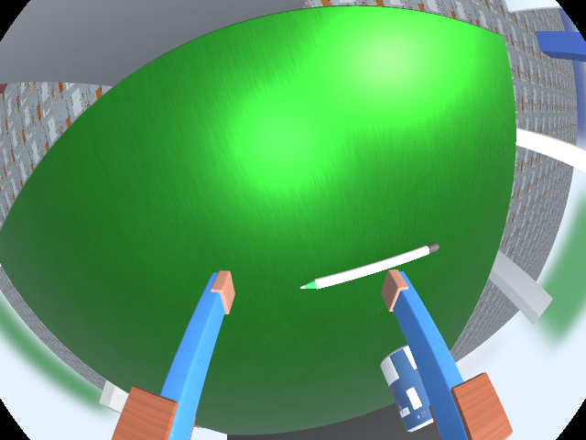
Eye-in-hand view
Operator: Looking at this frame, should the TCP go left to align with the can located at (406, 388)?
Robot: Nope.
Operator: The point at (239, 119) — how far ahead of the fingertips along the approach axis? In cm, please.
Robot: 1.3 cm.
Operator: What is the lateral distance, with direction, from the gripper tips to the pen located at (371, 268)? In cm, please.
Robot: 4.6 cm to the right.
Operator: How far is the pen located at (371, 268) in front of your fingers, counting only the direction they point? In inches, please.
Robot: 0.8 in.
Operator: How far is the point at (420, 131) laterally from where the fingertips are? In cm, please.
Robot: 7.1 cm to the right.
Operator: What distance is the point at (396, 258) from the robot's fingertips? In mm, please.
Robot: 72 mm.
